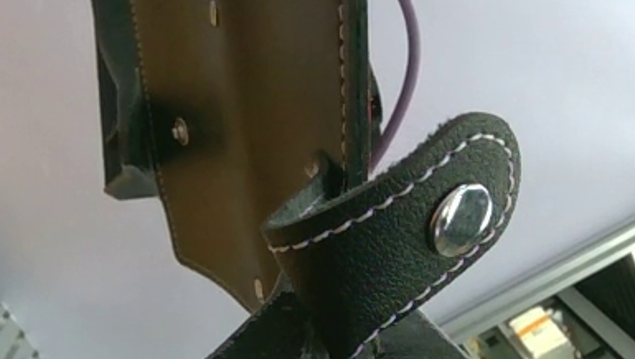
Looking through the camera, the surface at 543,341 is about 5317 mm away.
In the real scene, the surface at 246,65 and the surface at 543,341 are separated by 5584 mm, point to point.
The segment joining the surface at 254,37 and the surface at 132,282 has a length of 744 mm.
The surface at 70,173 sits 800 mm from the camera.
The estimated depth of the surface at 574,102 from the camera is 852 mm.
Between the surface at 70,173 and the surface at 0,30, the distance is 166 mm.
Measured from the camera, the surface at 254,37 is 147 mm away.
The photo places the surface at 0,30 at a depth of 747 mm.
